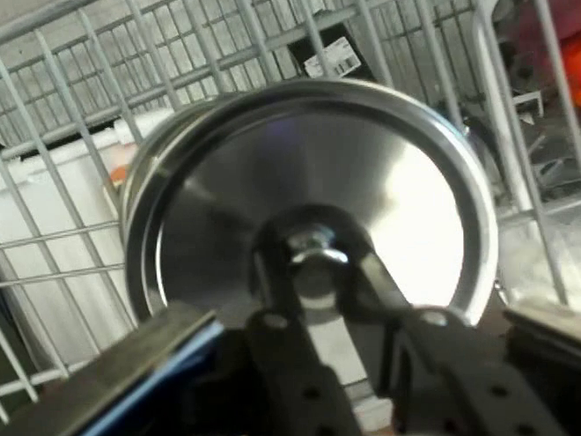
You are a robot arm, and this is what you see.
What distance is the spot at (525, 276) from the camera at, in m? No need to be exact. about 0.75 meters
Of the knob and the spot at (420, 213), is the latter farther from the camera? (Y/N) Y
